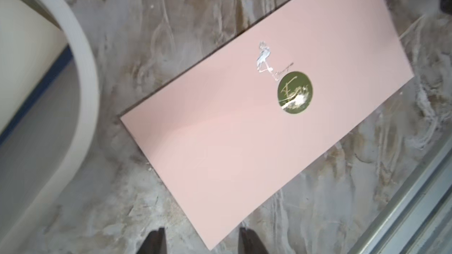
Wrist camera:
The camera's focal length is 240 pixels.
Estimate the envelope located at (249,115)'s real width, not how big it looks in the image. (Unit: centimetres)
11.4
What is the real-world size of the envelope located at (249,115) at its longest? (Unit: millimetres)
226
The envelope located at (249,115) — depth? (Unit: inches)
7.0
